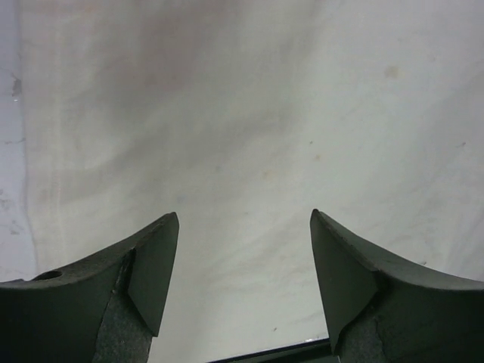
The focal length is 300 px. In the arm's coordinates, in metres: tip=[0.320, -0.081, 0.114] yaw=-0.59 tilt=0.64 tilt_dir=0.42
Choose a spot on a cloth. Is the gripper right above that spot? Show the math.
Cloth: at (239, 116)
Spot straight below the gripper: (196, 165)
Gap right in the image ~ 0.037 m
Gap up in the image ~ 0.037 m
Image right, in the arm's axes = (cos(yaw), sin(yaw)) = (cos(-0.59), sin(-0.59)) = (0.831, -0.556)
Image up, in the arm's axes = (-sin(yaw), cos(yaw)) = (0.556, 0.831)
Move = gap right * image right + gap up * image up = 0.037 * (0.831, -0.556) + 0.037 * (0.556, 0.831) = (0.051, 0.010) m
Goal = tip + move = (0.320, -0.081) + (0.051, 0.010) = (0.371, -0.071) m
Distance to move = sqrt(0.051**2 + 0.010**2) = 0.052 m
Lined up (within 0.02 m)? 0.052 >= 0.02, so no
